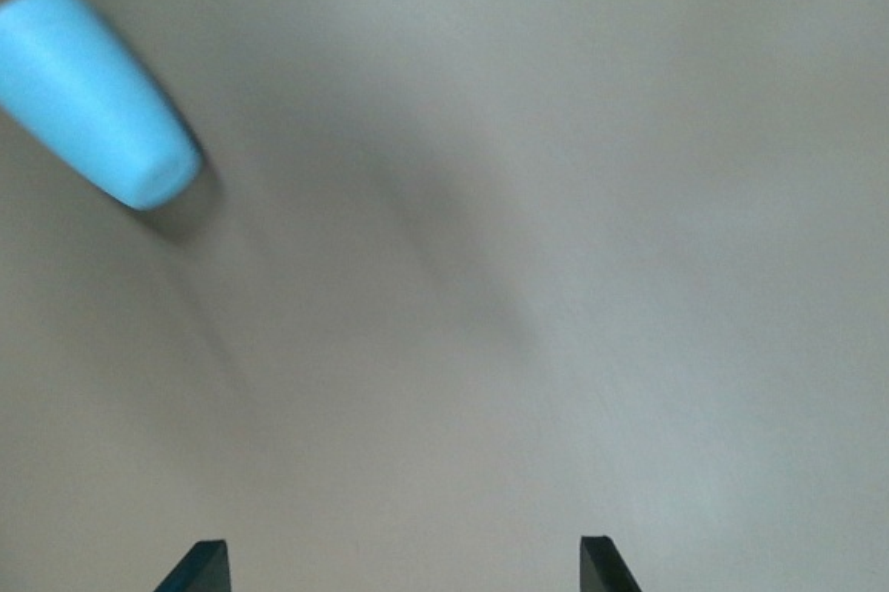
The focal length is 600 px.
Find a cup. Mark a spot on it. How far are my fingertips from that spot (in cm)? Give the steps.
Where the fingertips would meet: pixel (405, 546), depth ≈ 16.4 cm
Cup: pixel (82, 97), depth ≈ 32.7 cm
Forward = object depth - fingertip depth = 32.7 - 16.4 = 16.3 cm
Right of the fingertips ≈ -19.0 cm
Down from the fingertips ≈ -18.9 cm
Total distance = sqrt(forward^2 + right^2 + down^2) = sqrt(16.3^2 + (-19.0)^2 + (-18.9)^2) = 31.4 cm
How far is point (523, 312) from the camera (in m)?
0.37
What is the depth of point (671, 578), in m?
0.38
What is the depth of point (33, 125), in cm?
33.5
